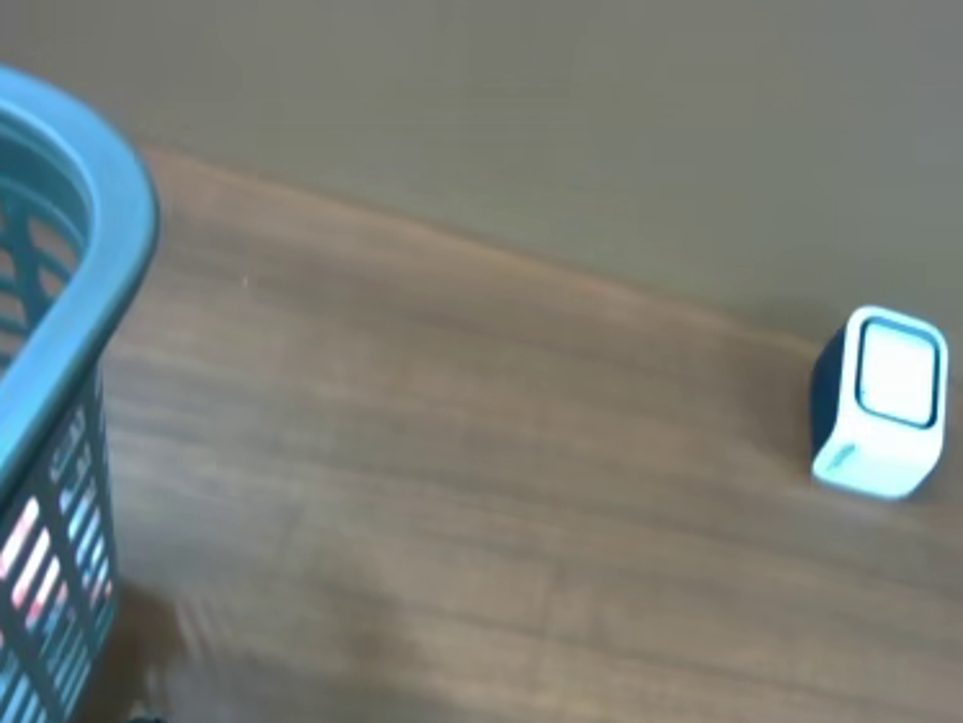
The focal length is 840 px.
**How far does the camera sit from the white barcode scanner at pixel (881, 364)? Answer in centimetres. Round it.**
63 centimetres.

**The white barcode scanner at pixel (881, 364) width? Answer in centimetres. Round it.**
10 centimetres.

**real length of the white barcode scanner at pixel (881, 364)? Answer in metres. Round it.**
0.15 metres.

